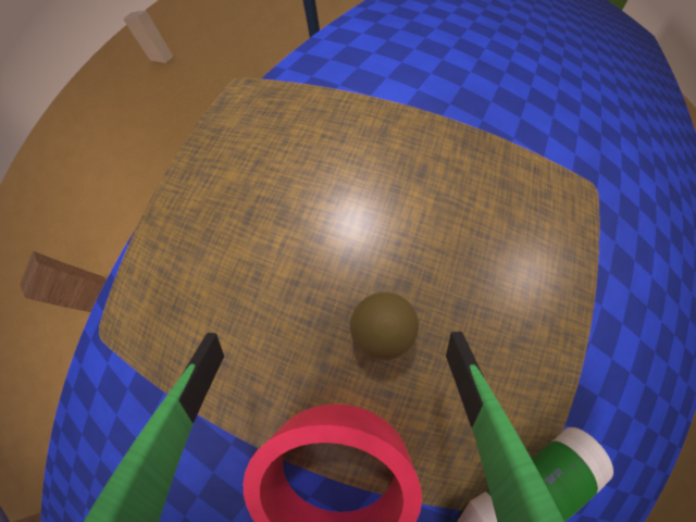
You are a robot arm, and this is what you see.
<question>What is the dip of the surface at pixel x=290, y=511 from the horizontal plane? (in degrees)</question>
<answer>90</answer>
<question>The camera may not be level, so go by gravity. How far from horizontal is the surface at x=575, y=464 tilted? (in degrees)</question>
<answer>47</answer>
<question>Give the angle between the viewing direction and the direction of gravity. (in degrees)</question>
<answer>15</answer>
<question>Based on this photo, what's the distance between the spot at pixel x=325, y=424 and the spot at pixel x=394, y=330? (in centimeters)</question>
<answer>6</answer>
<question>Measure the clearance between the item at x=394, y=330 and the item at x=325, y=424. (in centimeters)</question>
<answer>3</answer>
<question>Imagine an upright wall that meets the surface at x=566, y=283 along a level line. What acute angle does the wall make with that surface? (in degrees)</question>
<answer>90</answer>
